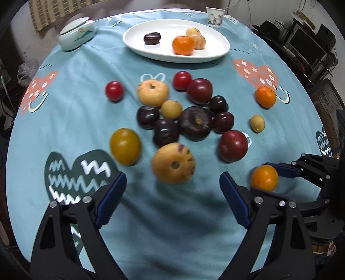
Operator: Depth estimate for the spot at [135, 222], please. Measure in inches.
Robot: 4.8 inches
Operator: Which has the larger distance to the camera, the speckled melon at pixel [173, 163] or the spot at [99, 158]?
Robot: the spot at [99, 158]
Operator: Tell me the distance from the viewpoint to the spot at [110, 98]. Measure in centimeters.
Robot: 17.7 centimeters
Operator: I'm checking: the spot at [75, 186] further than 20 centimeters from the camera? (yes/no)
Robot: no
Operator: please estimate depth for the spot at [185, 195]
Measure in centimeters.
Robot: 14.1 centimeters
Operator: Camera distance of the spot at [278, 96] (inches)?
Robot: 9.1 inches
